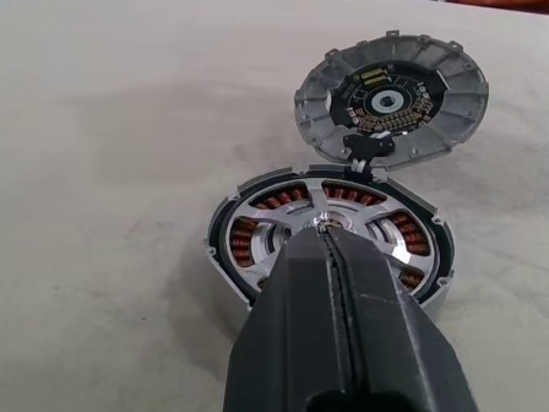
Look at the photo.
Relative to the camera, the spoked rotor near [403, 247] sits at a depth of 0.182m.
Point [242, 357] is at a depth of 0.066m.
The distance from the camera to point [211, 96] is 0.348m.
